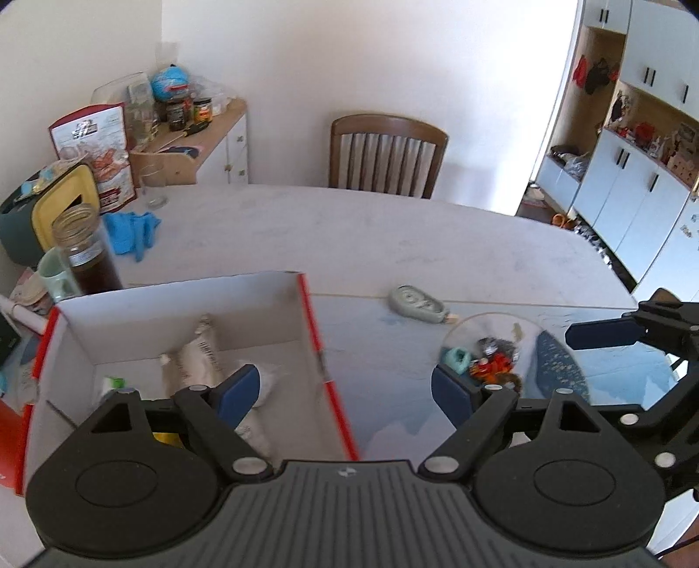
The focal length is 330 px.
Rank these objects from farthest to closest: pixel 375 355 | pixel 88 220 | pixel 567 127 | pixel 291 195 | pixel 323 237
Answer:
pixel 567 127 > pixel 291 195 > pixel 323 237 > pixel 375 355 > pixel 88 220

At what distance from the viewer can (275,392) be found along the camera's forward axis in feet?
1.08

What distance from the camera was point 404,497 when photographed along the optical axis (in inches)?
1.93

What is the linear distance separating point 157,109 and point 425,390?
3.835 ft

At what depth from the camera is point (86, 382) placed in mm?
276

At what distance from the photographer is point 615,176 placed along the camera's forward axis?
5.538ft

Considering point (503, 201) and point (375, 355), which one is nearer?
point (375, 355)

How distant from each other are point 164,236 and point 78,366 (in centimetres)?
29.4

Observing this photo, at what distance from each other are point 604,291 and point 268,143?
1.21 meters

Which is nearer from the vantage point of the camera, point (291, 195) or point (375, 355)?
point (375, 355)

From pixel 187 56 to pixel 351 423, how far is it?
4.194 feet

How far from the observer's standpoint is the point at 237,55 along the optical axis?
898 millimetres

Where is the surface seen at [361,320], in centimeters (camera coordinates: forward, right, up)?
(41.6, 1.9, -3.8)

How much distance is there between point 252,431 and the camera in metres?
0.27

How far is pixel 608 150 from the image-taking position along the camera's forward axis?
5.589 feet

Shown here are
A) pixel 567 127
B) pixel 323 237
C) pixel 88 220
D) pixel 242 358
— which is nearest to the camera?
pixel 88 220

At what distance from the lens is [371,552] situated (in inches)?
1.44

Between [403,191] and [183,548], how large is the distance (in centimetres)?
134.9

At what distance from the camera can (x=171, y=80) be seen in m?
0.82

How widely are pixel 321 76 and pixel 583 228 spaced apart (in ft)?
7.76

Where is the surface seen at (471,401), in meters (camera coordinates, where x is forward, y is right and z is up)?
(0.107, 0.045, -0.040)

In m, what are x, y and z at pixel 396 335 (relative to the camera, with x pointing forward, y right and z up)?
(0.404, 0.062, -0.056)

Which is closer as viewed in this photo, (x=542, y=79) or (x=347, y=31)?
(x=347, y=31)
